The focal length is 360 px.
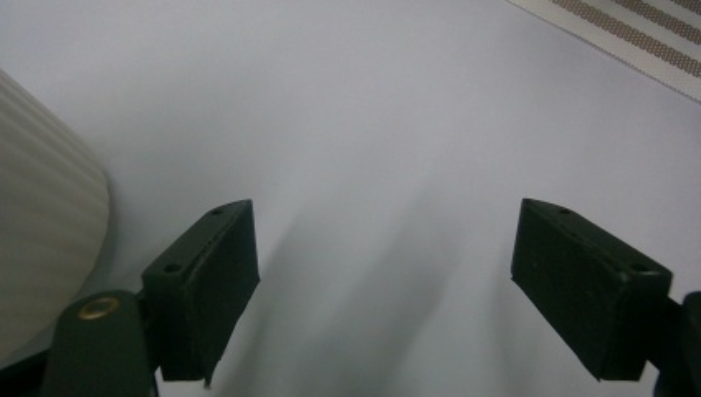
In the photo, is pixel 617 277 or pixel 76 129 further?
pixel 76 129

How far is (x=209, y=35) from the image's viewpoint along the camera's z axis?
6.04 inches

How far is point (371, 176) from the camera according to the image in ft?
0.45

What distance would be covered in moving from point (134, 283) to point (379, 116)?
0.11 metres

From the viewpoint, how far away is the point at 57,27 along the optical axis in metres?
0.15

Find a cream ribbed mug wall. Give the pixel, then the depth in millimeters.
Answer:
(42, 240), 87 millimeters

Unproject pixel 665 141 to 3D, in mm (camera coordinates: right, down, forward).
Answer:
(139, -25, 158)

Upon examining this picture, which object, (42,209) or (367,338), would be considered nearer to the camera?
(42,209)

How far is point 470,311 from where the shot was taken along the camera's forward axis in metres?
0.12

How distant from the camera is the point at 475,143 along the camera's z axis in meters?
0.15

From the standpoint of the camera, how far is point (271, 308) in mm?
116

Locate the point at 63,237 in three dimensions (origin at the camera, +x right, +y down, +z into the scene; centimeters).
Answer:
(-7.6, 1.0, 9.4)

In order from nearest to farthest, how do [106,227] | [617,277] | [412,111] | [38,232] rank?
[617,277] → [38,232] → [106,227] → [412,111]

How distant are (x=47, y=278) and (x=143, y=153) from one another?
0.05 metres

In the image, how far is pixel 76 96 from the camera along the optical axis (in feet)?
0.45

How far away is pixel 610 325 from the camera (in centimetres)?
6.5

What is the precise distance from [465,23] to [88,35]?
0.17m
